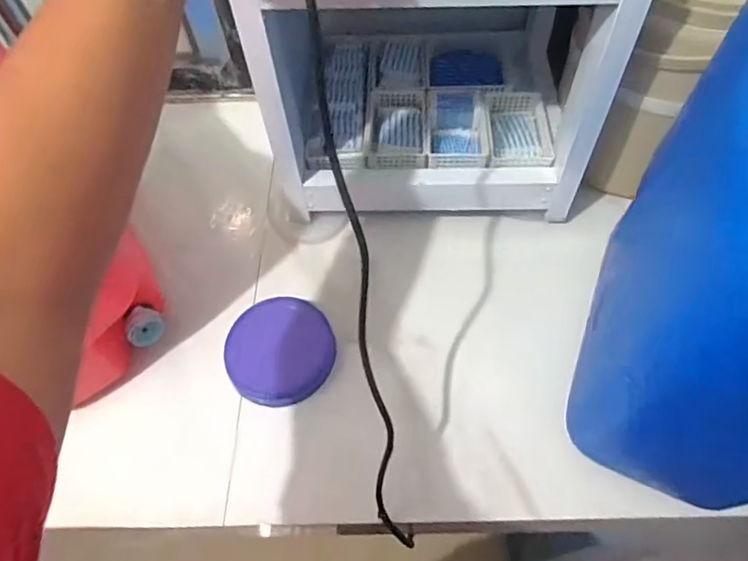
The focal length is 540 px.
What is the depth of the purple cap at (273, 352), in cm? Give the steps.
Edges: (223, 352), (336, 352)
Real size ≈ 12.4 cm
Size in pixels = 336 - 223 = 113 px
Distance = focal length · real size / size in pixels = 540 · 12.4 / 113 = 59.3 cm
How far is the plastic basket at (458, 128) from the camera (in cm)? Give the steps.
Edges: (458, 89), (458, 166)
Real size ≈ 10.0 cm
Size in pixels = 166 - 89 = 77 px
Distance = focal length · real size / size in pixels = 540 · 10.0 / 77 = 70.1 cm
